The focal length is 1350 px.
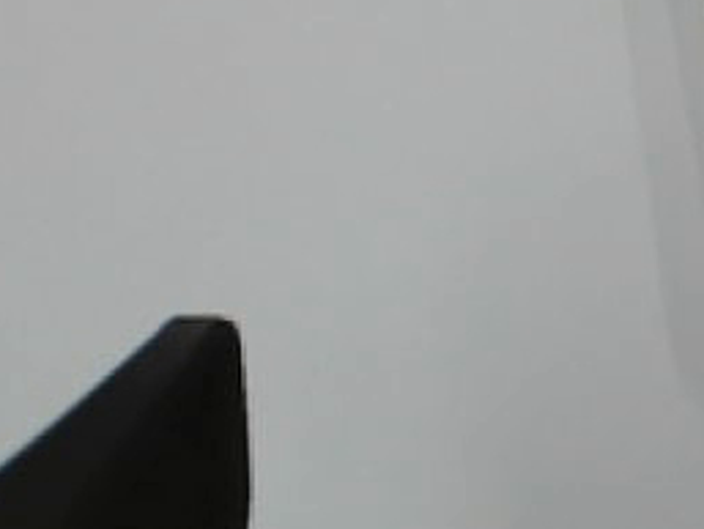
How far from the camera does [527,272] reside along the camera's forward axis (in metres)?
0.427

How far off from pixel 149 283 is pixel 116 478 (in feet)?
1.187

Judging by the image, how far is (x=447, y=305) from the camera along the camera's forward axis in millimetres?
426

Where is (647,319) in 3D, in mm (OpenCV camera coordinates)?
(89, 17, 409)

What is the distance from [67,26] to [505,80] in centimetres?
17.2

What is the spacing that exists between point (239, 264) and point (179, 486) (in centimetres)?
34.5

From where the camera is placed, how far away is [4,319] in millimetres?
458

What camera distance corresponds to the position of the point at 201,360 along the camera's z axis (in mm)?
110

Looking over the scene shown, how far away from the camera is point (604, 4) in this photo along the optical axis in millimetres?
484

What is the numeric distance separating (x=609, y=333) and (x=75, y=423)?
0.323 meters

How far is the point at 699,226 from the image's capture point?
42.4 centimetres

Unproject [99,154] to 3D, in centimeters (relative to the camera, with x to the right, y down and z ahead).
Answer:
(-8.7, -3.9, 48.9)

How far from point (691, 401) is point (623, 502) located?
0.119 feet

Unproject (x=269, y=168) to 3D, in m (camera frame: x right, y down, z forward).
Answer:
(-0.028, -0.033, 0.470)

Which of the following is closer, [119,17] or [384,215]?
[384,215]

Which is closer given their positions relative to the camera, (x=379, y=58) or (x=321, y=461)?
(x=321, y=461)

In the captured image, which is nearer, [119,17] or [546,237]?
[546,237]

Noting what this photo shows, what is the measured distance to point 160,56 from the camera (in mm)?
510

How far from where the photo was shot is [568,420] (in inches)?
15.62

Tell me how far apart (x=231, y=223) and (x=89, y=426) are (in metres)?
0.361

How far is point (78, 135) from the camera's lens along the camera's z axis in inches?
19.51
